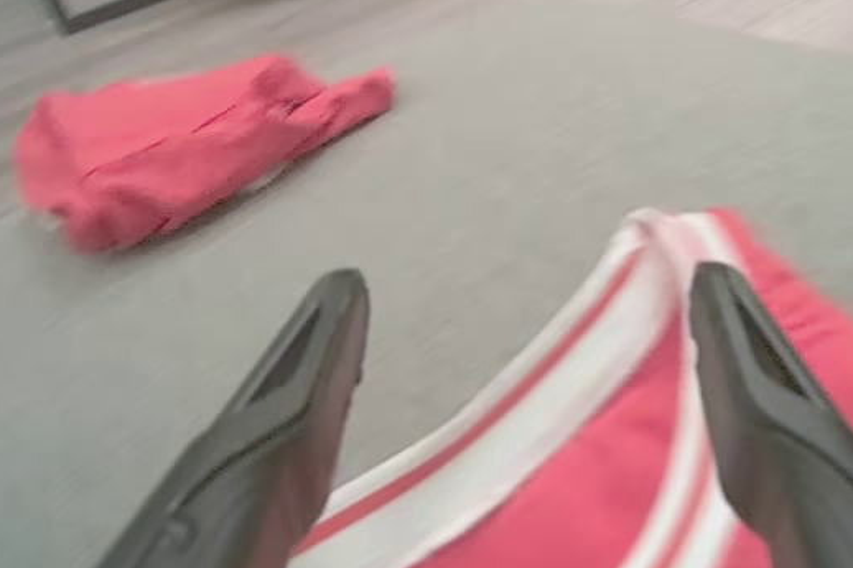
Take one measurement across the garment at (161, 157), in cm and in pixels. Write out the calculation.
Real size: about 16.7 cm
Endpoints: (19, 182), (359, 124)
Size in pixels = sqrt((359 - 19)^2 + (182 - 124)^2) = 345 px
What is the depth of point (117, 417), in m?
0.27
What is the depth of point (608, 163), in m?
0.33
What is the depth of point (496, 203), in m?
0.32
